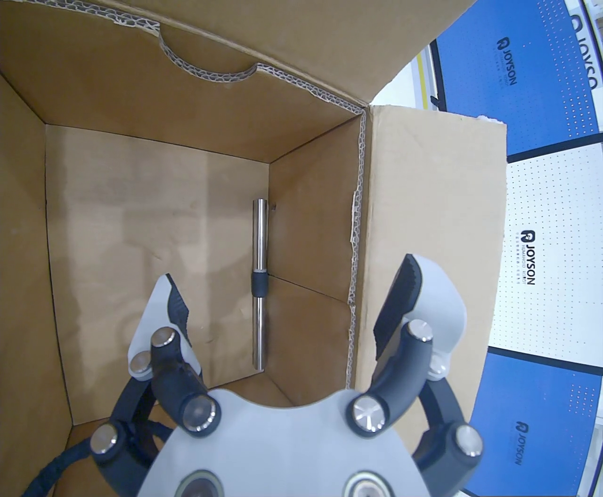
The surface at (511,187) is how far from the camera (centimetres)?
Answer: 156.0 centimetres from the camera.
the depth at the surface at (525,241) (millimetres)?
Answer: Close to 1515 millimetres.
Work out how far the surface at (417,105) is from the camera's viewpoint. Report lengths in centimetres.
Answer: About 179.3 centimetres from the camera.
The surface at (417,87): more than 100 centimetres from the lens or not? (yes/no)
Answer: Yes.
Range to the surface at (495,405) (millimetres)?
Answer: That's 1681 millimetres.
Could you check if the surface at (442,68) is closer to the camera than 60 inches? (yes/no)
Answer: No.
